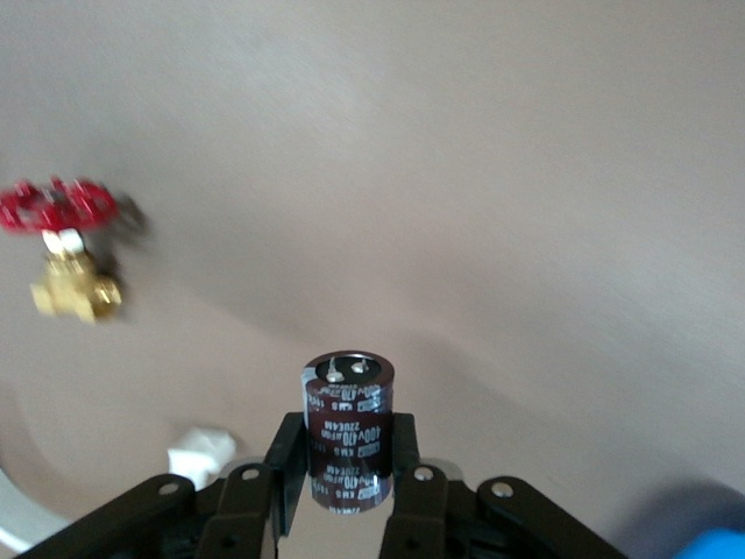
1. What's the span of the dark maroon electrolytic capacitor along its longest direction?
About 5.2 cm.
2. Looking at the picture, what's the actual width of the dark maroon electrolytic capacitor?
About 2.7 cm.
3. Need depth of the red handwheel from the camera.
Looks like 21.4 cm.
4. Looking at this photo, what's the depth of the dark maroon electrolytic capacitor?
Approximately 13.6 cm.
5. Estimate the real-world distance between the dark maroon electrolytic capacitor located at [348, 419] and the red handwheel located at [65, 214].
I get 17.7 cm.
